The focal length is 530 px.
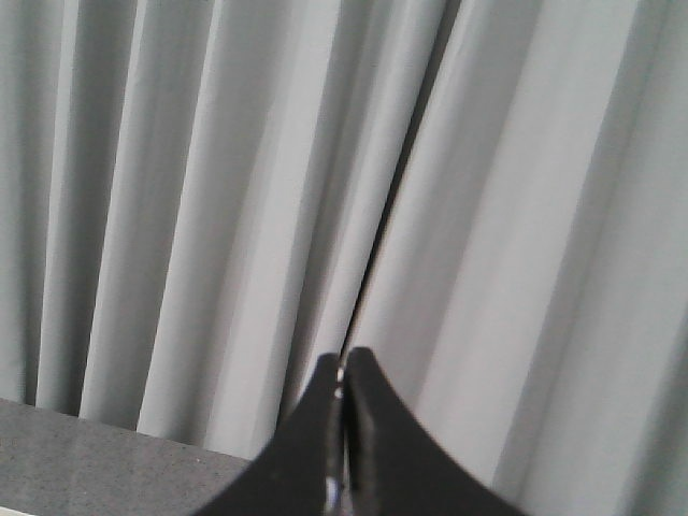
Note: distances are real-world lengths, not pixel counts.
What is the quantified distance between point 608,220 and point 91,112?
0.67m

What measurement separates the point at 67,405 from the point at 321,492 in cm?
83.0

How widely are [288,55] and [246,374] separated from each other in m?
0.42

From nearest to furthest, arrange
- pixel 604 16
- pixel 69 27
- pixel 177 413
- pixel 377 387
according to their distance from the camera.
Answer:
pixel 377 387 → pixel 604 16 → pixel 69 27 → pixel 177 413

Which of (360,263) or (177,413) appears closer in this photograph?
(360,263)

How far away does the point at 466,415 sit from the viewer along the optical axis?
0.71 m

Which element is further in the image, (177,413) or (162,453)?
(177,413)

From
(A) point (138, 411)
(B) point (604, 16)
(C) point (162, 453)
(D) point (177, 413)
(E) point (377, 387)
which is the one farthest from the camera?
(A) point (138, 411)

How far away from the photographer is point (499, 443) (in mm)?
686

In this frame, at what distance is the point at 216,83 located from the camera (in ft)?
2.10

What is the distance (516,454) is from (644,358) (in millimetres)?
202

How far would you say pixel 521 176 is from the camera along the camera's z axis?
66.0cm

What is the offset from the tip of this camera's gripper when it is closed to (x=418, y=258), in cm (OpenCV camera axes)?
(9.7, -1.5, 56.2)

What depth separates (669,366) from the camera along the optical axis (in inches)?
25.27

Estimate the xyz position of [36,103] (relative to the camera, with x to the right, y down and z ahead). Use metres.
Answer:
(-0.400, -0.186, 0.701)

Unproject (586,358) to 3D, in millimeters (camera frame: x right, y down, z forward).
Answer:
(319, 147, 693)

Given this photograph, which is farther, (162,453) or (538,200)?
(162,453)

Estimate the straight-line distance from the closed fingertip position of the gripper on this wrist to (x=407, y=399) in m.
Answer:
0.65

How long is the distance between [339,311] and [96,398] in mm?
369

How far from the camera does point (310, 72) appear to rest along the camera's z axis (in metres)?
0.64

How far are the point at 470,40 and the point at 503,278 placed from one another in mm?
292

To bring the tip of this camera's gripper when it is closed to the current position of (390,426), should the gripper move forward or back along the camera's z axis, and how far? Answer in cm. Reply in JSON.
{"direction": "back", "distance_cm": 3.5}

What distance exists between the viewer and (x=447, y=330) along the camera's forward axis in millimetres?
719

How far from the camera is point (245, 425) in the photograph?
0.72m

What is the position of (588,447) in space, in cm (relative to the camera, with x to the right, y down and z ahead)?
(32.3, 26.4, 69.7)

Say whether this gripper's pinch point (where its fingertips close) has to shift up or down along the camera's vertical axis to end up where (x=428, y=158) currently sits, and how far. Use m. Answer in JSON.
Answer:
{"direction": "up", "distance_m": 0.137}

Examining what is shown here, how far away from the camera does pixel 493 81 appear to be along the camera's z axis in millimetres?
649
